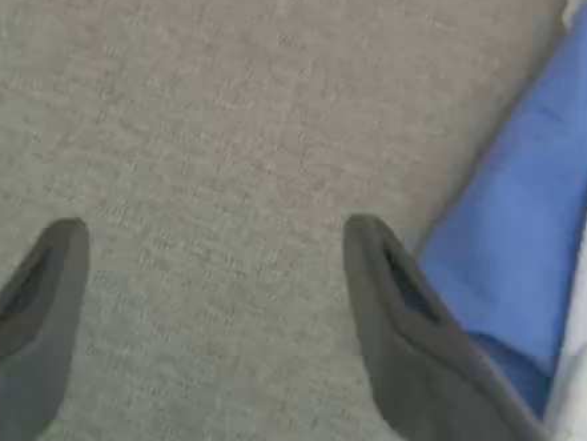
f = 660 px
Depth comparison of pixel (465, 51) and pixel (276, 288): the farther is pixel (465, 51).
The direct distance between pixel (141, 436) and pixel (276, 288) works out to 4.8 cm.
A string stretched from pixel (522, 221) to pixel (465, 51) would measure 6.3 cm.
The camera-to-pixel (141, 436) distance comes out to 14.6 cm.
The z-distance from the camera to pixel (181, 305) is 15.8 cm.
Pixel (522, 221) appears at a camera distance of 18.6 cm.
